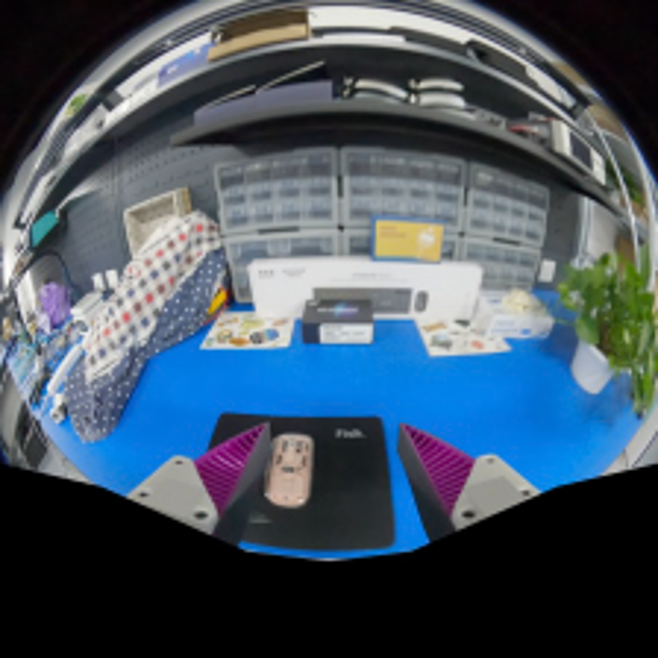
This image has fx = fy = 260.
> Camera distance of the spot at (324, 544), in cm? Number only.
21.2
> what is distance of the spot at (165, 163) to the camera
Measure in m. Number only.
0.574
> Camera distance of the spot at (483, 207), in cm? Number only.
48.1
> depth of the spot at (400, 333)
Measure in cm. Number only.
55.5
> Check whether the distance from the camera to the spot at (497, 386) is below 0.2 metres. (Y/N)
N
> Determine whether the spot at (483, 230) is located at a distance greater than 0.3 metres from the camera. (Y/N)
Y
